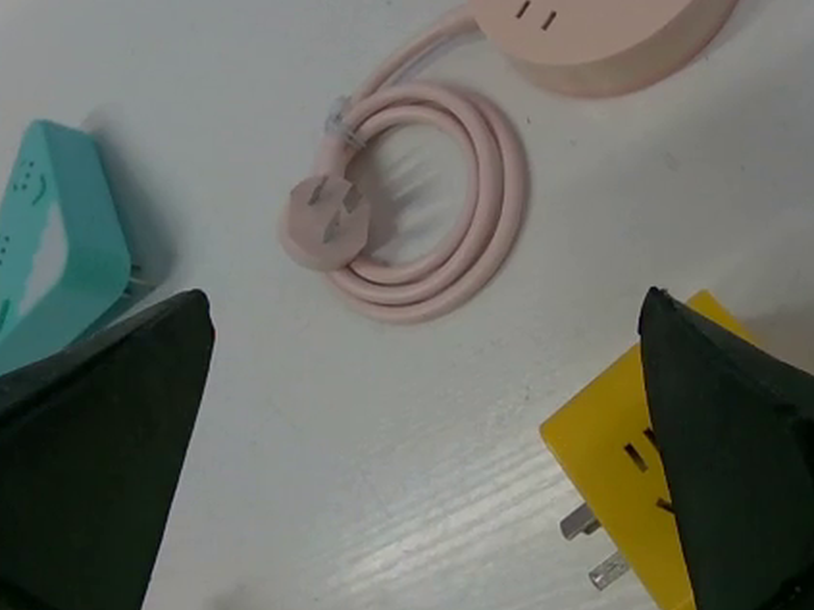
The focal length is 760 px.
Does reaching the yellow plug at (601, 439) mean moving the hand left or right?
Right.
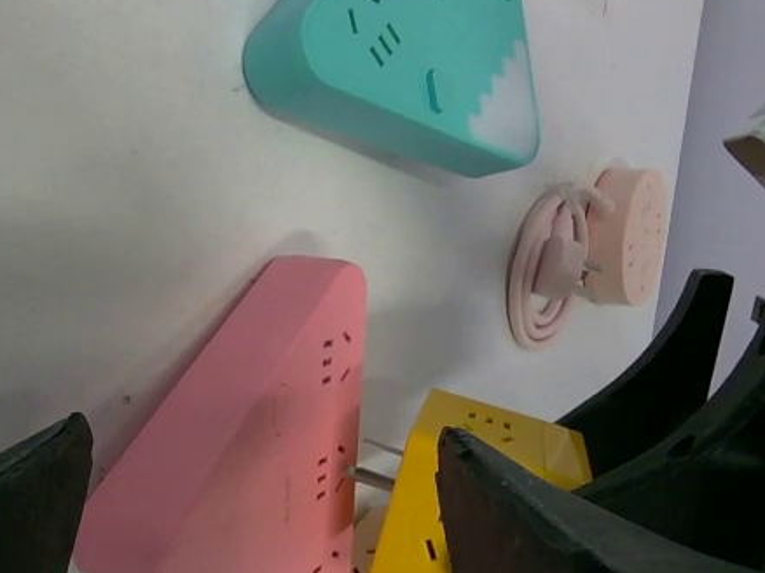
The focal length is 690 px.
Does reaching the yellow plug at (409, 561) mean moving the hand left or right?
Right.
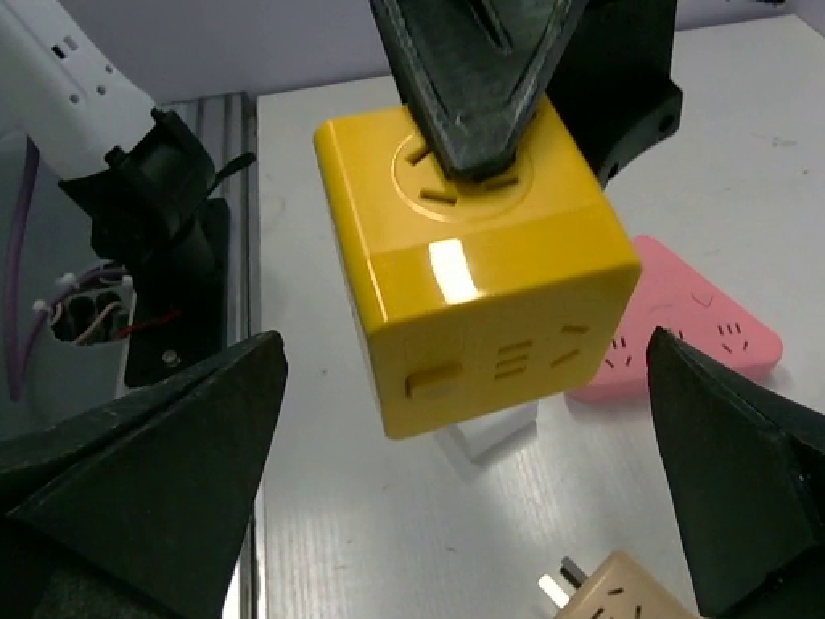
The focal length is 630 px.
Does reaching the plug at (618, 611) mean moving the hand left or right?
Right.
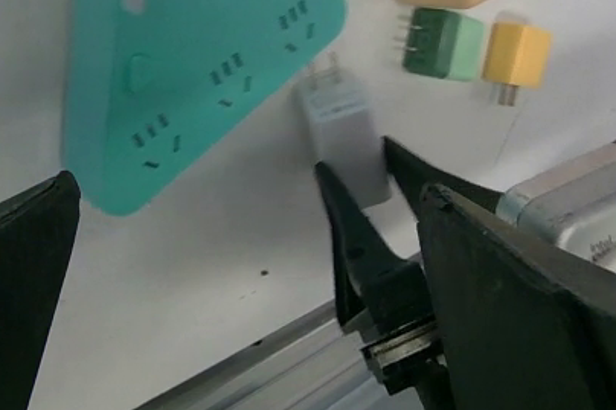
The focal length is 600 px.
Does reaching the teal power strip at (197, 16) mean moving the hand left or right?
Left.
